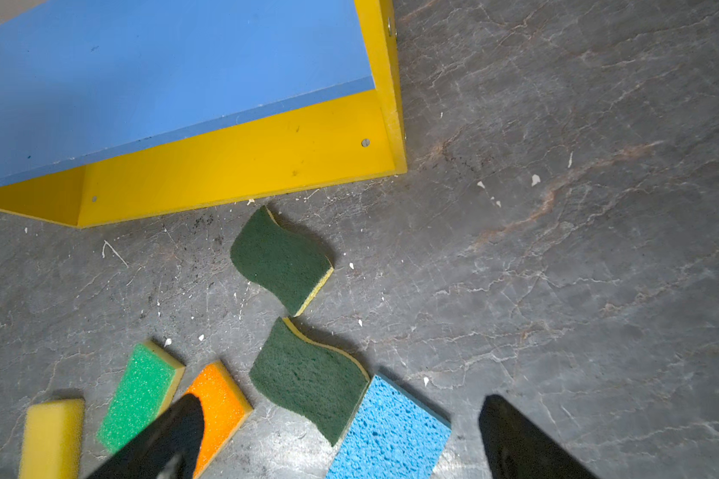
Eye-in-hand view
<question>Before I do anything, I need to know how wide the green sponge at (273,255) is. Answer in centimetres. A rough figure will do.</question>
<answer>Probably around 7 centimetres.</answer>
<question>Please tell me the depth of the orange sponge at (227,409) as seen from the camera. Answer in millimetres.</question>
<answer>About 304 millimetres.</answer>
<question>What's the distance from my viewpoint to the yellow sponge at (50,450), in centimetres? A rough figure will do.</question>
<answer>About 36 centimetres.</answer>
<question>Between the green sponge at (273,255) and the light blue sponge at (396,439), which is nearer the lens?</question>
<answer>That would be the light blue sponge.</answer>
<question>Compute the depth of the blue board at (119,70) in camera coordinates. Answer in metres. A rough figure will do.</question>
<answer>Approximately 0.26 metres.</answer>
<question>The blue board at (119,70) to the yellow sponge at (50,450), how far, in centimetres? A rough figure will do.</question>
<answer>About 43 centimetres.</answer>
